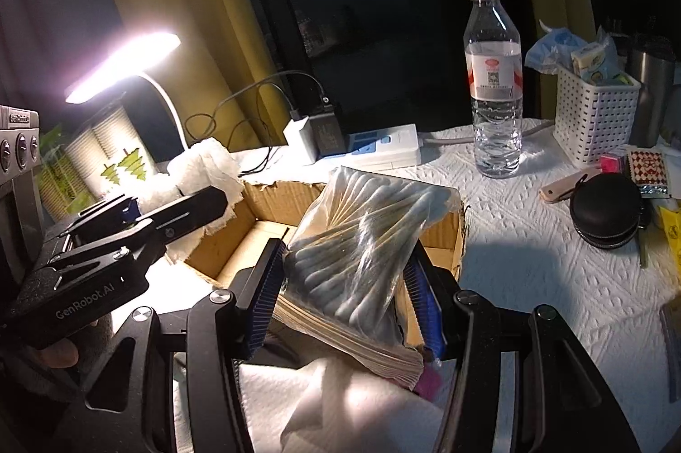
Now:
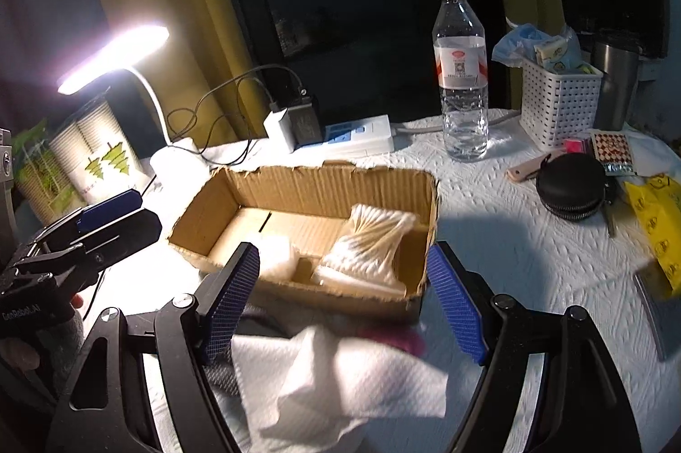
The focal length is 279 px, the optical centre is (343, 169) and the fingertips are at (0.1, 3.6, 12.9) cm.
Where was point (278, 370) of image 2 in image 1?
[286, 401]
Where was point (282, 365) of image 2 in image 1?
[290, 397]
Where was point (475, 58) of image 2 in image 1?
[510, 67]
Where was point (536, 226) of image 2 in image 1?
[567, 254]
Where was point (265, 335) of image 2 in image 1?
[275, 365]
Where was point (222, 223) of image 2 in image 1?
[239, 235]
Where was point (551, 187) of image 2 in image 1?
[585, 212]
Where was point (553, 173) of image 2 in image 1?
[588, 196]
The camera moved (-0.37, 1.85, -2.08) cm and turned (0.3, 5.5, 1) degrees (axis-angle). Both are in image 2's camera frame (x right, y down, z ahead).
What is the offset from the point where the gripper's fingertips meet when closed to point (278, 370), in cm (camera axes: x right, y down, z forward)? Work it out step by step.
In image 1: (286, 401)
Lens distortion: too large to triangulate
Estimated depth ≈ 14.9 cm
Right of the camera ≈ -4.4 cm
Down from the camera ≈ 13.6 cm
From the fingertips = (right, down, depth) - fingertips = (-4.4, 13.6, 14.9) - (0.1, 3.6, 12.9) = (-4.5, 10.0, 2.0) cm
Would closing now pinch that exact spot? no
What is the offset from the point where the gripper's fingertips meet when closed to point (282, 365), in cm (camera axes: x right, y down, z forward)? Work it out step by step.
In image 1: (290, 397)
Lens distortion: too large to triangulate
Estimated depth ≈ 15.3 cm
Right of the camera ≈ -4.1 cm
Down from the camera ≈ 13.4 cm
From the fingertips = (right, down, depth) - fingertips = (-4.1, 13.4, 15.3) - (0.1, 3.6, 12.9) = (-4.2, 9.8, 2.4) cm
Would closing now pinch that exact spot? no
